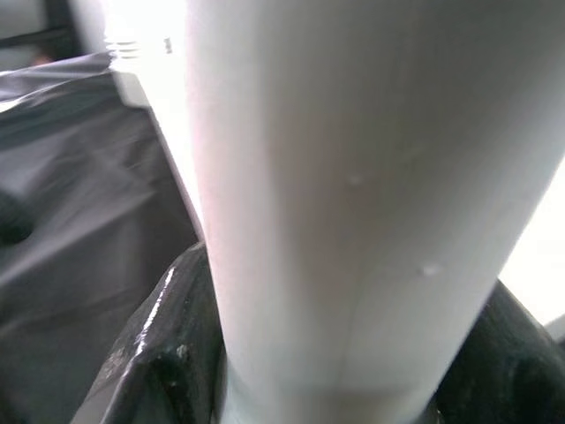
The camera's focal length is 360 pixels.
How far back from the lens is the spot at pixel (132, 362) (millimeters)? approx. 55 mm
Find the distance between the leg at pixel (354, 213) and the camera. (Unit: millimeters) approx. 49 mm
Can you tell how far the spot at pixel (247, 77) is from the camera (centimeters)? approx. 4.6 cm
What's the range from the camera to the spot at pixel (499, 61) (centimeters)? approx. 4.2 cm
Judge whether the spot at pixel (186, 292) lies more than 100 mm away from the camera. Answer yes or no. no
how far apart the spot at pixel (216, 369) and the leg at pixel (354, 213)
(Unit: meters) approx. 0.040 m
